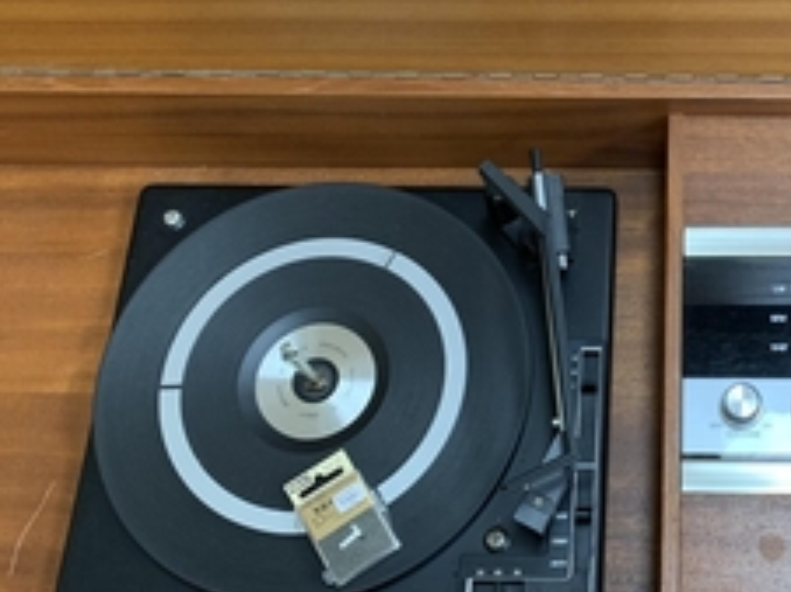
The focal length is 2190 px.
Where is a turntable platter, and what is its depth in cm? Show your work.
Pixel: (309, 387)
Edge pixels: (113, 502), (505, 274)
Size in the image = sqrt((505 - 113)**2 + (502 - 274)**2) = 453 px
Real size ~ 28.3 cm
Distance = focal length * real size / size in the image = 2190 * 28.3 / 453 = 136.8 cm
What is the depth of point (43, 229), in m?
1.480
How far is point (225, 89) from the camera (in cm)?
142.2
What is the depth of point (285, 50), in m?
1.414
